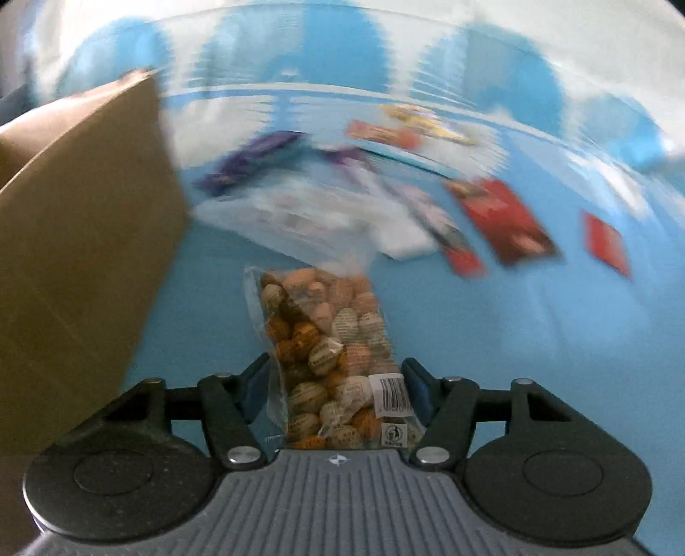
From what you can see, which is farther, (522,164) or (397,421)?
(522,164)

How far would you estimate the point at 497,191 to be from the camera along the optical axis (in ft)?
0.87

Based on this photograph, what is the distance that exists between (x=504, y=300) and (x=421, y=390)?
0.13 meters

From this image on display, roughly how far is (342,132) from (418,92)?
0.15 meters

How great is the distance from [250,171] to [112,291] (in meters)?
0.17

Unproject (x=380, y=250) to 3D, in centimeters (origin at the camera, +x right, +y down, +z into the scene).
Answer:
(2.8, -2.4, 21.2)

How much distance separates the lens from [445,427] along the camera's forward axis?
6.6cm

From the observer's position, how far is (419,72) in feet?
1.16

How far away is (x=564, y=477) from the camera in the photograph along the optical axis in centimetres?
4.1

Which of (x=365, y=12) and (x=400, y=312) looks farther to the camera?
(x=365, y=12)

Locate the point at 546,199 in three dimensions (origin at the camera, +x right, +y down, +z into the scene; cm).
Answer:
(21.1, -9.0, 26.8)

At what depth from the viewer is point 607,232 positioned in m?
0.24

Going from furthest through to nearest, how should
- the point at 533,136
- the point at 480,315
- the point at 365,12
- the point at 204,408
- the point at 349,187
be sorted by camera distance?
1. the point at 533,136
2. the point at 365,12
3. the point at 349,187
4. the point at 480,315
5. the point at 204,408

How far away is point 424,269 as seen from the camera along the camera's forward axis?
0.20m

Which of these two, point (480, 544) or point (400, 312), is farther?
point (400, 312)

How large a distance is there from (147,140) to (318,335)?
17.6 cm

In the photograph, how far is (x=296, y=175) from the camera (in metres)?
0.27

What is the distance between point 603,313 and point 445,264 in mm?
139

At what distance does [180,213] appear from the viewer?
0.732ft

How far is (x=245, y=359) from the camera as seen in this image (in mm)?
160

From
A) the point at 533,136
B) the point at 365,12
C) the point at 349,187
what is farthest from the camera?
the point at 533,136

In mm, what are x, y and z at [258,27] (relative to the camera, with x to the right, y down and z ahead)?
(-107, -349, 315)

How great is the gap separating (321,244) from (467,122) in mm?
292
